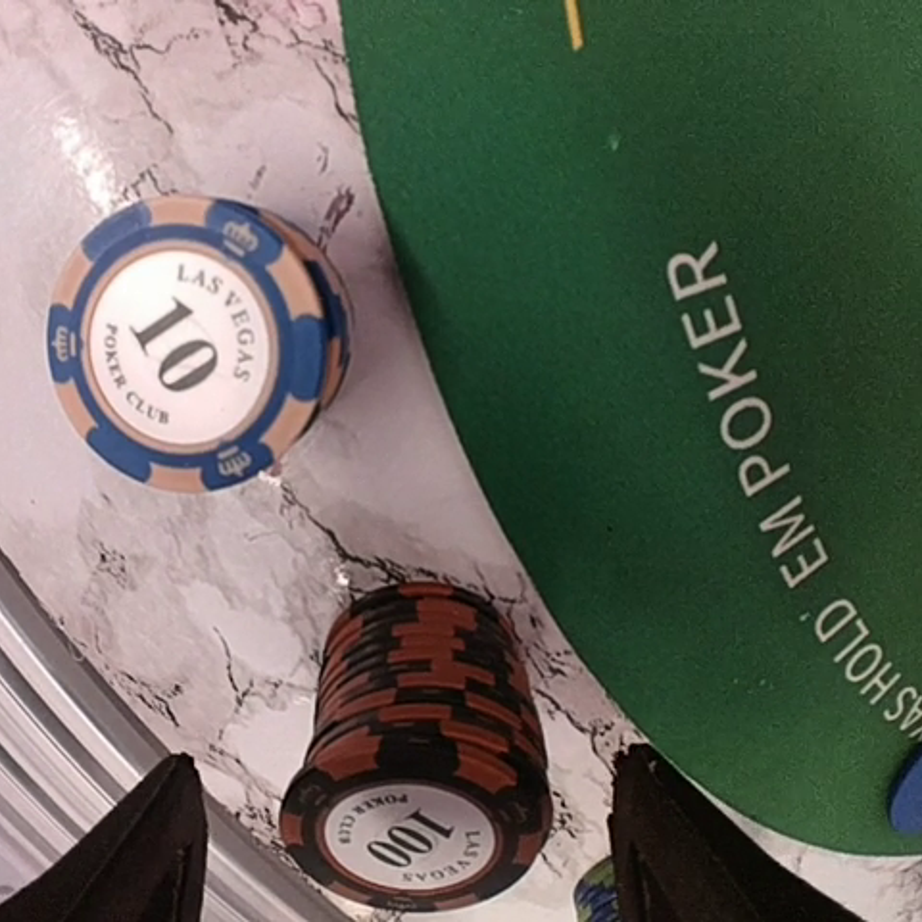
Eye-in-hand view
### Looking at the image, is the chip @ x=185, y=317 situated on the gripper's left or right?
left

### How far must the end effector move forward until its tips are level with the chip @ x=185, y=317 (mm)? Just the number.
18

### how far is the chip @ x=185, y=317 off the gripper line vertically in the hand cam
Answer in mm. Just the number. Positive means down.
-68

